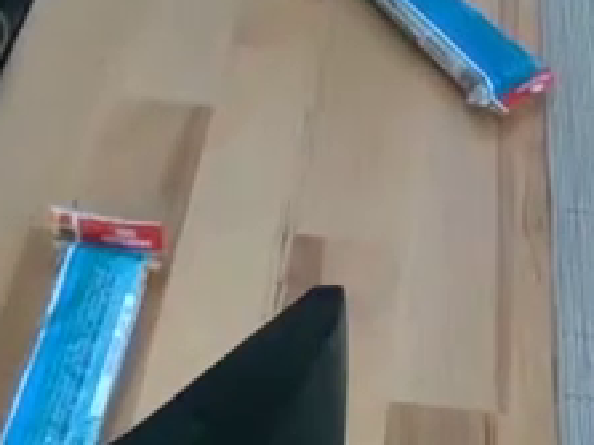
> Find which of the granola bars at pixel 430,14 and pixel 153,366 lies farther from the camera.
granola bars at pixel 430,14
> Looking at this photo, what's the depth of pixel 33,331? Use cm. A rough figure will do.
33
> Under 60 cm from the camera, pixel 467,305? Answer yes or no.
yes
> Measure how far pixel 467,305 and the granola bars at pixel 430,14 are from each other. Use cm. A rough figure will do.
13
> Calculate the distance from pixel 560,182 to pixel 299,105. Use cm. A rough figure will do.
12
